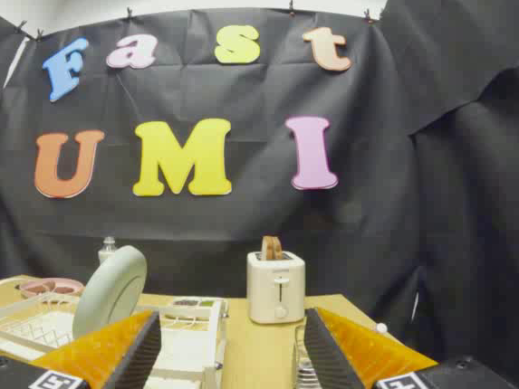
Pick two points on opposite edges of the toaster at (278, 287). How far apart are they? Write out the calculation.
Physical size ≈ 12.4 cm
Opposite edges: (247, 287), (304, 287)
Size in pixels = 304 − 247 = 57 px
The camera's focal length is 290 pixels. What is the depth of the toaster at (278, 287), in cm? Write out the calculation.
Depth = focal length × physical size / size in pixels = 290 × 12.4 / 57 = 63.1 cm
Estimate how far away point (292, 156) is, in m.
1.033
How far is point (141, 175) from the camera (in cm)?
99.7
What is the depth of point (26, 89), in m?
0.977
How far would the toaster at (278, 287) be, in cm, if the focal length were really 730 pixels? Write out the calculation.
Depth = focal length × physical size / size in pixels = 730 × 12.4 / 57 = 158.8 cm
